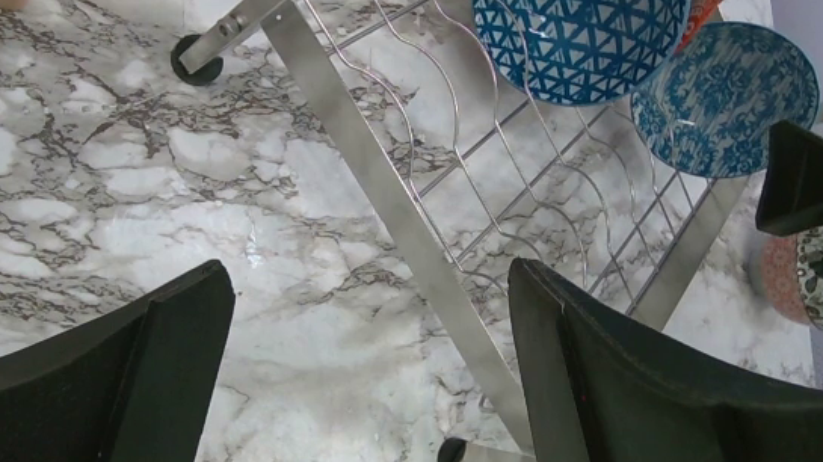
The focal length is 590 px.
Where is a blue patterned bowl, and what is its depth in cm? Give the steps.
Location: (740, 80)
Opposite edges: (666, 163), (792, 43)
Size in pixels = √((792 − 666)² + (163 − 43)²) = 174 px
True size ≈ 11.5 cm
Distance from the camera = focal length × true size / size in pixels = 590 × 11.5 / 174 = 39.0 cm
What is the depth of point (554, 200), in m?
0.436
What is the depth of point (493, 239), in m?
0.392
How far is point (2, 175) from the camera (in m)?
0.231
